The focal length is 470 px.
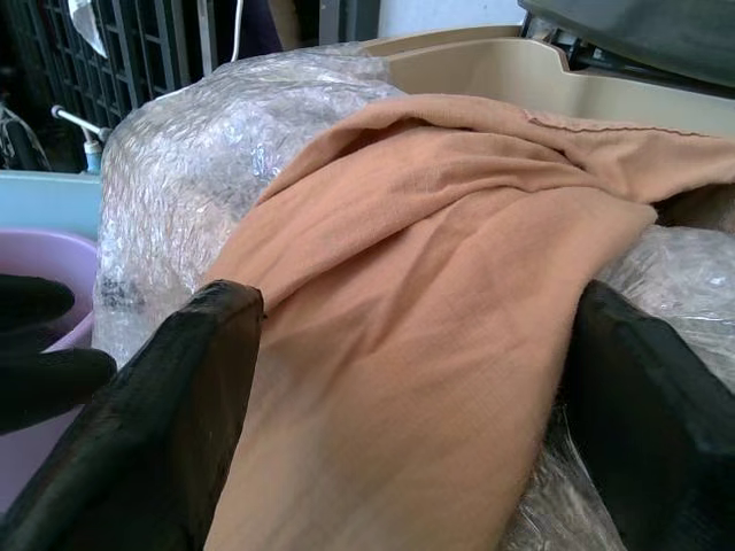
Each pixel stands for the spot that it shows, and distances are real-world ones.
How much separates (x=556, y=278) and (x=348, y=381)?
0.047m

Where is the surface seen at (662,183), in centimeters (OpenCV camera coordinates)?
(8.6, -2.6, 13.5)

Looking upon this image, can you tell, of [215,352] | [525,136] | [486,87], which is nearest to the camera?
[215,352]

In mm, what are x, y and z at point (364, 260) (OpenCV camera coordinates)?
(-1, -2, 106)

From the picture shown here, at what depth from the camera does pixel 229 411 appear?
0.080 meters

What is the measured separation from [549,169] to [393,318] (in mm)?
61

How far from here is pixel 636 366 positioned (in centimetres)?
6.8

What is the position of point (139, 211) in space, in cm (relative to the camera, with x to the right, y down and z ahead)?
(-9.7, -2.5, 19.6)

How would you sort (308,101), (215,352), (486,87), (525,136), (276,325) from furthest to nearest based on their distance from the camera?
1. (486,87)
2. (308,101)
3. (525,136)
4. (276,325)
5. (215,352)

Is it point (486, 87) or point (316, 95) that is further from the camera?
point (486, 87)

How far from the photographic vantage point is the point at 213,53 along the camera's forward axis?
1.043m

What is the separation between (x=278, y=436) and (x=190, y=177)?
0.112 metres

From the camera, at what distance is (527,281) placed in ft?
0.308

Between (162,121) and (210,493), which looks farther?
(162,121)

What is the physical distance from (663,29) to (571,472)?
403 millimetres

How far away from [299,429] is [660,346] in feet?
0.229

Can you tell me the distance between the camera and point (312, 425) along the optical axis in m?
0.097

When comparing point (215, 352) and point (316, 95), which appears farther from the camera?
point (316, 95)

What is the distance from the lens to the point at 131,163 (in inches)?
8.26

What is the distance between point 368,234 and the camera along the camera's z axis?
105 mm

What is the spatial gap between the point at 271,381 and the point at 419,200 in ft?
0.176

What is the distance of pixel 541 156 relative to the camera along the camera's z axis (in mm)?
131

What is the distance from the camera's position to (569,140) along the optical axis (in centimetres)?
13.9
